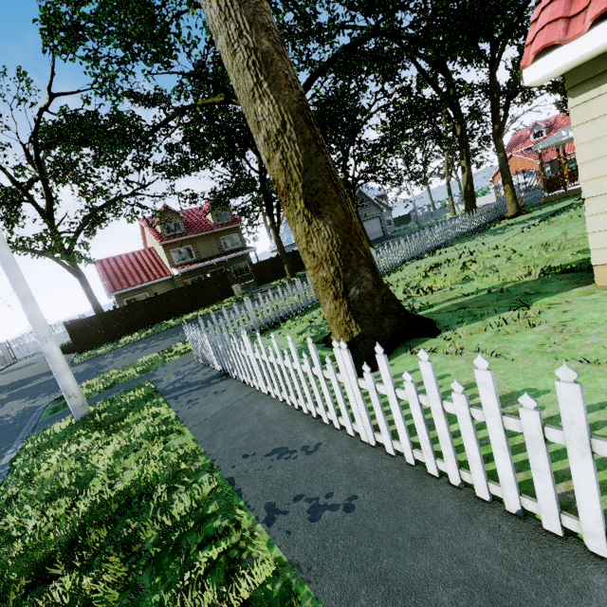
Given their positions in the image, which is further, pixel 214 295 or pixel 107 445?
pixel 214 295

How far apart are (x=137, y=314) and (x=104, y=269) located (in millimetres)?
8921

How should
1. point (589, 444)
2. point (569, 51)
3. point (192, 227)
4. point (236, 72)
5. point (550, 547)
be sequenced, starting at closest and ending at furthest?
point (589, 444) → point (550, 547) → point (569, 51) → point (236, 72) → point (192, 227)

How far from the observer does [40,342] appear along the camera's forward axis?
631cm

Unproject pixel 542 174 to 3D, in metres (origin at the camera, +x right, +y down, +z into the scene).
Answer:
(14.54, -7.80, 18.42)

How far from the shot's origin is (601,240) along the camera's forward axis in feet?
14.4

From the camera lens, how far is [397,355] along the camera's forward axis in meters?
4.63

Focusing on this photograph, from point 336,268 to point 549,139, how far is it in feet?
68.2

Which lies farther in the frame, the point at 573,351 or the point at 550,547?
the point at 573,351

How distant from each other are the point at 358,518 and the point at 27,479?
561 cm

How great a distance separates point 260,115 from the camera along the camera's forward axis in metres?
4.56

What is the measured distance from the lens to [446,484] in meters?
2.35

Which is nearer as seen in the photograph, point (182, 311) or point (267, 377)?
point (267, 377)

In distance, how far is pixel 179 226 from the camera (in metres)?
27.2

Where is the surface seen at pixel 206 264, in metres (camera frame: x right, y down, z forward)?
(-8.90, -3.60, 27.78)

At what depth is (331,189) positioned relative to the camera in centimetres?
461

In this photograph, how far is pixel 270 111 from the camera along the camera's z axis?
451 cm

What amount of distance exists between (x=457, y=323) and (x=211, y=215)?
95.8ft

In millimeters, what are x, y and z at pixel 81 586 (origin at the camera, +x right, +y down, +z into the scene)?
(-1783, 2270, 2434)

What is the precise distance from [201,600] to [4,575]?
7.94 feet

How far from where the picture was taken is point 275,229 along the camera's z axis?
2431 cm

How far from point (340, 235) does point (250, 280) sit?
28.3m

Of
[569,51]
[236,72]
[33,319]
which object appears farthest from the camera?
[33,319]
